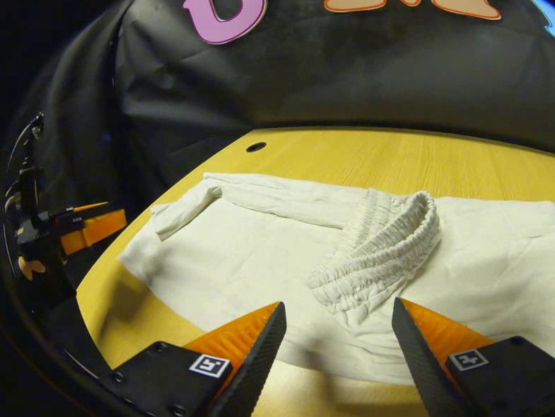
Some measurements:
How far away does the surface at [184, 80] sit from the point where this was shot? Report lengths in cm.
Around 53.2 cm.
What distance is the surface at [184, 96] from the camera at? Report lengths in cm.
Around 58.1 cm.
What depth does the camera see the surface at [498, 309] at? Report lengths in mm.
Around 94 mm.
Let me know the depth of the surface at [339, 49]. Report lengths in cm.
Around 34.8 cm.
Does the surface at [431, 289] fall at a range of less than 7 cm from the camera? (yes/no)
No.
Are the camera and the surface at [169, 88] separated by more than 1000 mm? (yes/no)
No.
